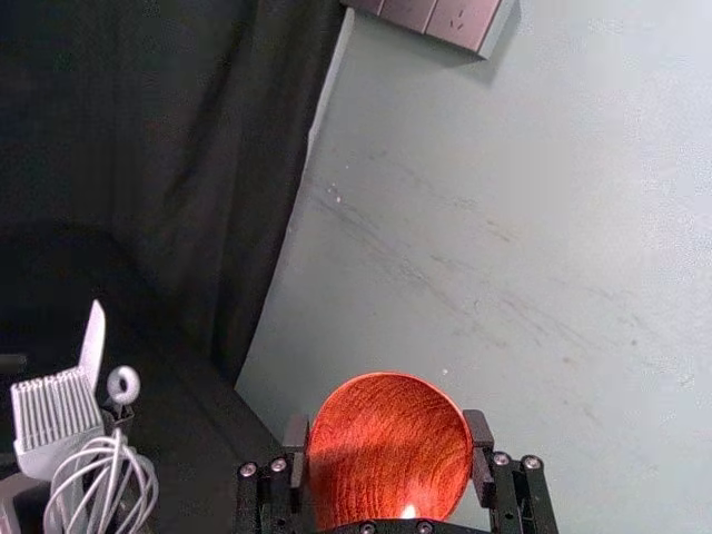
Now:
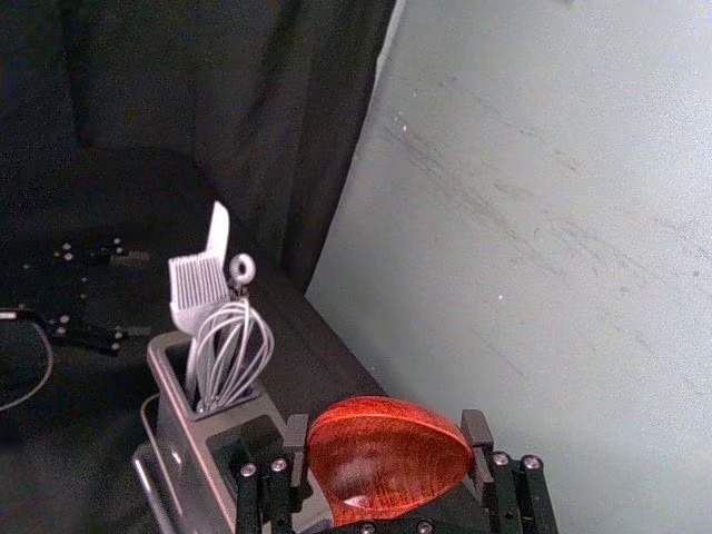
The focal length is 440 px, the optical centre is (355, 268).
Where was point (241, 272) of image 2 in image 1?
[122, 389]
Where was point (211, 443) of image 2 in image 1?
out of view
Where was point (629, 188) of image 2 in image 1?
[562, 258]
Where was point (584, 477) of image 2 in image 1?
out of view
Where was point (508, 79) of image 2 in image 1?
[438, 153]
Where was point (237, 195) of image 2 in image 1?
[162, 270]
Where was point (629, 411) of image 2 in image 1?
[586, 491]
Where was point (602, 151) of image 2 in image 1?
[533, 223]
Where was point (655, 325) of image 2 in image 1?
[602, 397]
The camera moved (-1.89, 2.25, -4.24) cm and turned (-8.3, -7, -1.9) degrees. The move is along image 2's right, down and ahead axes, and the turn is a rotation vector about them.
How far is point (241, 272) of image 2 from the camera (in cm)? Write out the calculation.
Match in image 1: (122, 389)
Lens distortion: small
Corrected for the turn = (122, 389) rotated by (8.3, 7, 1.9) degrees = (190, 312)
Shift in x = 190 - 241 = -51 px
Pixels from centre = 190 - 355 = -165 px
Depth = (focal length · move right - pixels from centre · move ahead) / shift = (440 · (-1.89) - (-165) · (-4.24)) / (-51) = (-831.6 - 699.6) / (-51) = -1531.2 / (-51) = 30.0 cm
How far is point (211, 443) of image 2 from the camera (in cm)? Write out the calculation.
Match in image 1: out of view, so can't triangulate
Estimated depth ≈ 27.1 cm
